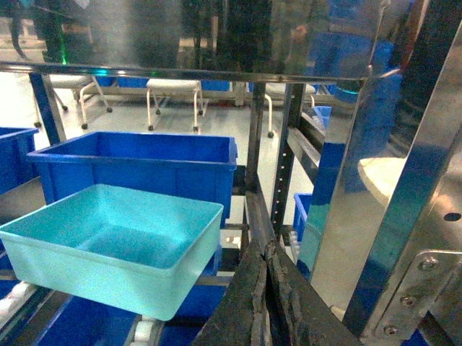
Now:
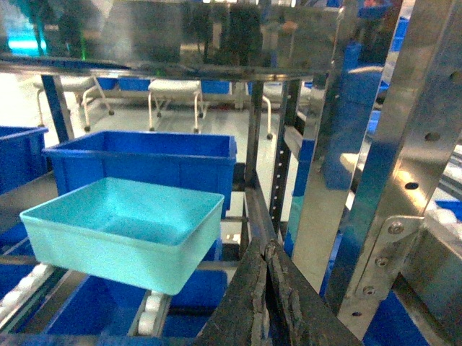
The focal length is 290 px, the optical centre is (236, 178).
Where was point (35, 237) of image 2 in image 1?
[13, 254]
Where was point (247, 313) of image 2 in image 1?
on the gripper
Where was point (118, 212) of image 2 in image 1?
[110, 220]
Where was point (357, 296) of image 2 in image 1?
[376, 335]
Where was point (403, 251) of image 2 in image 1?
[434, 289]
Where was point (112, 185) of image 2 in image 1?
[103, 193]
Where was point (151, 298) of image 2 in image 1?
[142, 324]
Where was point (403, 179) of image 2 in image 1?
[442, 209]
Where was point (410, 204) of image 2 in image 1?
[448, 238]
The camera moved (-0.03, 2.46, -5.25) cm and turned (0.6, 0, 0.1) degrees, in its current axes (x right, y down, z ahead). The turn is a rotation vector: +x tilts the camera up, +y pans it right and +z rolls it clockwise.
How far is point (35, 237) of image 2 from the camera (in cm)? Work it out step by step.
Same point in image 1: (13, 254)
Lens distortion: small
Corrected for the turn = (13, 254) rotated by (-0.6, 0, -0.1) degrees = (13, 258)
Shift in x = 13 - 35 = -22 px
Pixels from centre = 13 - 236 = -223 px
Depth = (focal length * move right - pixels from centre * move ahead) / shift = (290 * (-0.03) - (-223) * (-5.25)) / (-22) = (-8.7 - 1170.75) / (-22) = -1179.45 / (-22) = 53.6 cm
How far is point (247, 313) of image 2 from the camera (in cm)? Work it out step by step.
Same point in image 1: it moves with the camera, so can't triangulate
Depth by eye: about 6.6 cm
